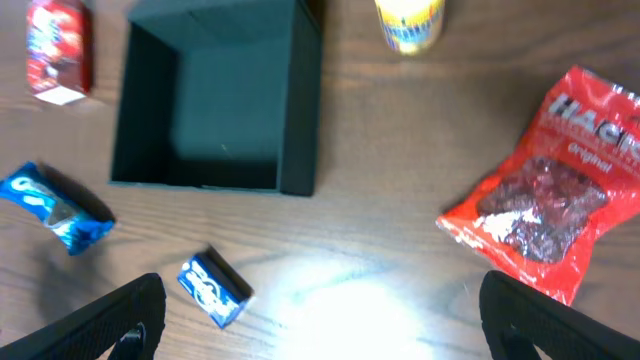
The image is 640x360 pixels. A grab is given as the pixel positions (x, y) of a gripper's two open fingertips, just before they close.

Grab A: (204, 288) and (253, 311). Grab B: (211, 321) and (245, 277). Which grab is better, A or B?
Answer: B

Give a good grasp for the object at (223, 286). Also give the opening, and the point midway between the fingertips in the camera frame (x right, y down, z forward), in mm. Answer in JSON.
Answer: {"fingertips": [[194, 310], [240, 263]], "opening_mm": 81, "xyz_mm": [-111, 121, 359]}

